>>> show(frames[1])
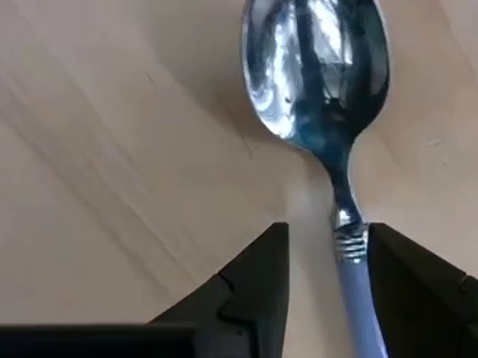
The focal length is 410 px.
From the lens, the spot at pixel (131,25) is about 10.9 cm away.
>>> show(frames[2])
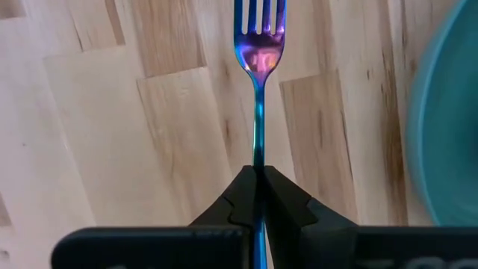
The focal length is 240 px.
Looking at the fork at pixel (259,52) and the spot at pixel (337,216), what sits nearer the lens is the spot at pixel (337,216).
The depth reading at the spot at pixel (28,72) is 13.7 cm.
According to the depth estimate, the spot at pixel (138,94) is 14.9 cm from the camera.
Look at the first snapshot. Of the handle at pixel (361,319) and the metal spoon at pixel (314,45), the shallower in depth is the metal spoon.
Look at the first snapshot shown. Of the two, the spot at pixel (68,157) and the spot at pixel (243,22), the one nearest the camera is the spot at pixel (243,22).
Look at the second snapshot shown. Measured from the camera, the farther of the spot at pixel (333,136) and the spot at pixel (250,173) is the spot at pixel (333,136).
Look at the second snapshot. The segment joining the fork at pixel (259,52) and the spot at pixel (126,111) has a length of 9.4 cm.
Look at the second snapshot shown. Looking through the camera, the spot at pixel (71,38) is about 13.8 cm away.
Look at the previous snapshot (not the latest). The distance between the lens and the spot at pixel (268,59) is 9.2 cm.
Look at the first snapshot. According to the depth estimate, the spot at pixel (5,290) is 14.8 cm from the camera.
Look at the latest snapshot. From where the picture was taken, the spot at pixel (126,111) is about 14.9 cm away.
